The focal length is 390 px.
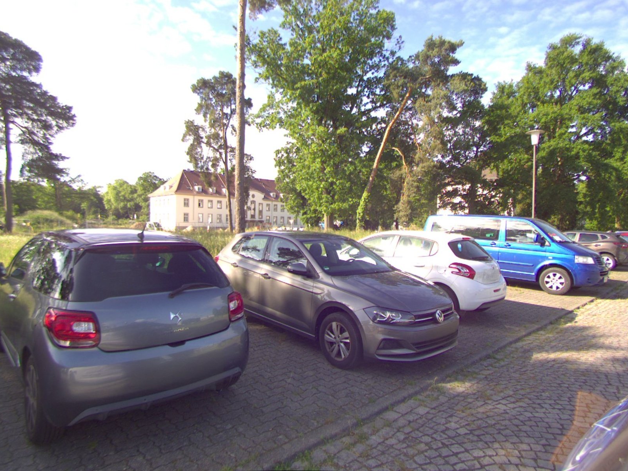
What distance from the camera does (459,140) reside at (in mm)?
47932

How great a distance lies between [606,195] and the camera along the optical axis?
49.9 m

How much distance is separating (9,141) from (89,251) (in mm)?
44007

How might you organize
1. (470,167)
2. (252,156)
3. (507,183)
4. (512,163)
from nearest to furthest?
(470,167) < (507,183) < (252,156) < (512,163)

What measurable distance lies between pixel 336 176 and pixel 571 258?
32.6 meters

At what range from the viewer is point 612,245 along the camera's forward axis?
1673 centimetres

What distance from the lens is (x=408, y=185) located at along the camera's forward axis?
1528 inches

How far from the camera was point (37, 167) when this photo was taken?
1544 inches

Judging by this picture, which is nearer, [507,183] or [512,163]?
[507,183]

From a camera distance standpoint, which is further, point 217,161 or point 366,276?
point 217,161

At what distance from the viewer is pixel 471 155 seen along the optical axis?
49331 mm

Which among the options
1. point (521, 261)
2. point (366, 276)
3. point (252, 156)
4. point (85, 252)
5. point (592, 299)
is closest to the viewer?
point (85, 252)

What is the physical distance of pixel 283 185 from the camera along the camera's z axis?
6771cm

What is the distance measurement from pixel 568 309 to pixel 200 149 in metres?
50.1

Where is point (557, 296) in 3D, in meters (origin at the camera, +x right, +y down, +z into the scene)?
(5.77, 1.39, 9.60)

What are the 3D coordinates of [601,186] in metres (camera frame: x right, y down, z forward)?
(35.17, -5.82, 49.69)

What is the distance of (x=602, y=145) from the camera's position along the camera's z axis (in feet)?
169

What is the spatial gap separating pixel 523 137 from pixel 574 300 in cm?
4241

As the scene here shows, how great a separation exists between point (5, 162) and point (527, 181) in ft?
207

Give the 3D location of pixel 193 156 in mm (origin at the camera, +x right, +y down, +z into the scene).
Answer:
(-15888, -10008, 50248)

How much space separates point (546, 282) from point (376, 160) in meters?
31.2

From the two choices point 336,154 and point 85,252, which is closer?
point 85,252

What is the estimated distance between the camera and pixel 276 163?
226 ft
